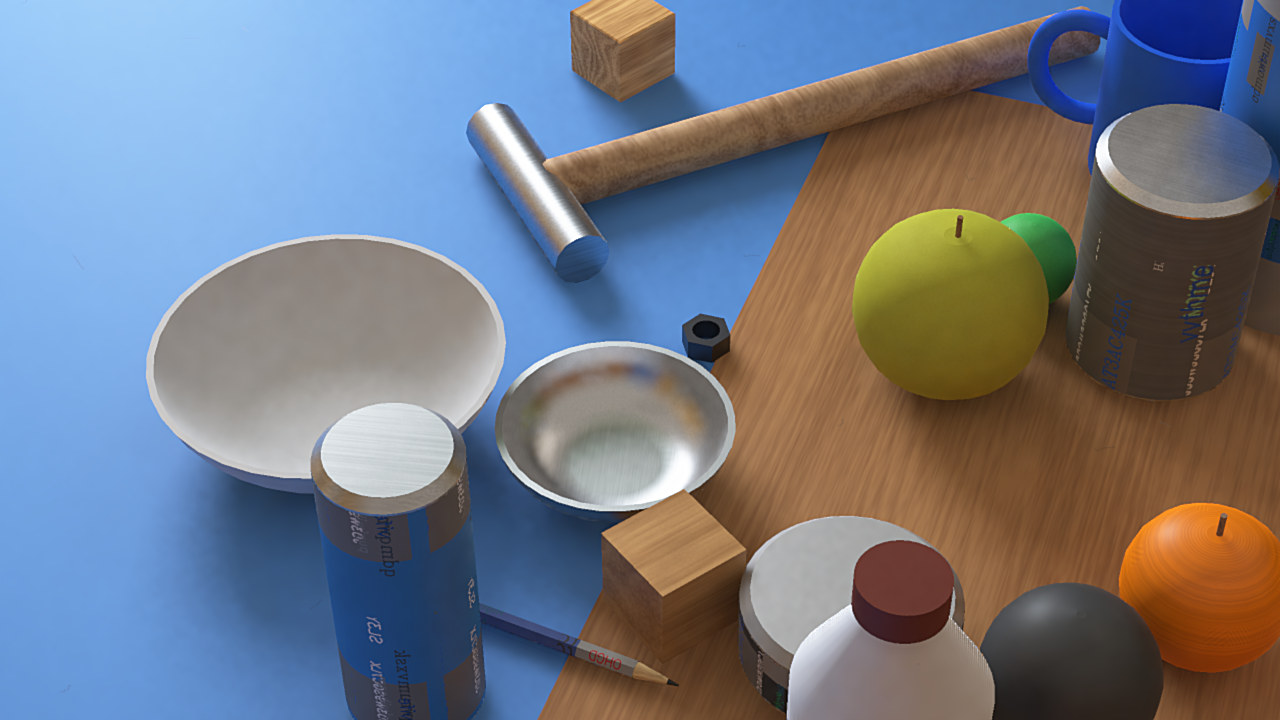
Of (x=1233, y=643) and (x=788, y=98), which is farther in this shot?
(x=788, y=98)

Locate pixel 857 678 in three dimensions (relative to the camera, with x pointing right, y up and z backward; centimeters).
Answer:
(6.6, -9.7, -67.6)

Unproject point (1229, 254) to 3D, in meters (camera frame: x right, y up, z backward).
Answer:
(0.239, 0.043, -0.902)

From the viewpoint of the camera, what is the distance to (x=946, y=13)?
3.861ft

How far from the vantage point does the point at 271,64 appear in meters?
1.15

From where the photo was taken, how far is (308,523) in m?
0.91

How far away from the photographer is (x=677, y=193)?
1.07 meters

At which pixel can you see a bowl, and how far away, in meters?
(319, 349), 0.982 meters

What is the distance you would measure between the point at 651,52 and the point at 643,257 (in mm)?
135

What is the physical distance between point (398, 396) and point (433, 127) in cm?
19.6

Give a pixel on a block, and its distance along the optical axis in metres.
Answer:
[672,575], 0.838 metres

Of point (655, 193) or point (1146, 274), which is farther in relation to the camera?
point (655, 193)

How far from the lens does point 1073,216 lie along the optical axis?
41.44 inches

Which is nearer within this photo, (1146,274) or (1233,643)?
(1233,643)

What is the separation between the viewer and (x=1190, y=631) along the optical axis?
2.687 feet

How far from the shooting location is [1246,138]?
916 millimetres

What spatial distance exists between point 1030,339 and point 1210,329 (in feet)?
0.25

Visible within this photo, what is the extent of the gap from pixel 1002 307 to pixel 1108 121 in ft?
0.57

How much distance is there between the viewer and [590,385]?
3.125 ft
